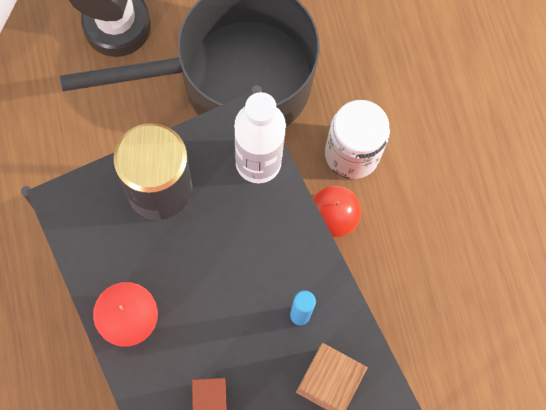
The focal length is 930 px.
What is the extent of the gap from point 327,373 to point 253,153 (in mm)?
235

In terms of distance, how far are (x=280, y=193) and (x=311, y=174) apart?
342 millimetres

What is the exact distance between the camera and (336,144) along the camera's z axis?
4.241 ft

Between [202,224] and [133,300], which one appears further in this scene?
[202,224]

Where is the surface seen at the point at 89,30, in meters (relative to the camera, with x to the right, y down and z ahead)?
(-0.276, -0.263, 1.401)

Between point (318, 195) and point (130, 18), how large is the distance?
1.279 ft

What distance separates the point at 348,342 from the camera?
1.000 metres

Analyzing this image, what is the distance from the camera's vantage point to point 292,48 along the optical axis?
1437 millimetres

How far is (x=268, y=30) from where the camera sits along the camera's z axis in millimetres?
1444

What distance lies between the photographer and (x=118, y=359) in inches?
38.86

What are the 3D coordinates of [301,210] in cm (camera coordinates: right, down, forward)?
(3.1, 0.6, 104.1)

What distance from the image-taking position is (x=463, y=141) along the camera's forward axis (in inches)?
55.31

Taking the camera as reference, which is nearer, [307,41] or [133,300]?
[133,300]

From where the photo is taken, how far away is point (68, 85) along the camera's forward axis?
4.138ft

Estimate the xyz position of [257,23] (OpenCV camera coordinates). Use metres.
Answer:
(-0.025, -0.281, 1.447)

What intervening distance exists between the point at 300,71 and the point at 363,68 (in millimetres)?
98

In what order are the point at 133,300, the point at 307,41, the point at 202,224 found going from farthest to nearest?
1. the point at 307,41
2. the point at 202,224
3. the point at 133,300

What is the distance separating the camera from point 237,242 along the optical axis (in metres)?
1.028

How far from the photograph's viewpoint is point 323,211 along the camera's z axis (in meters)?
1.301

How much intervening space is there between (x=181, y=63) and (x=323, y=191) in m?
0.268

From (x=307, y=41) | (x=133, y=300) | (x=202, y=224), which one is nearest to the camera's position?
(x=133, y=300)

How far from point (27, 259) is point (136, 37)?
0.370 meters
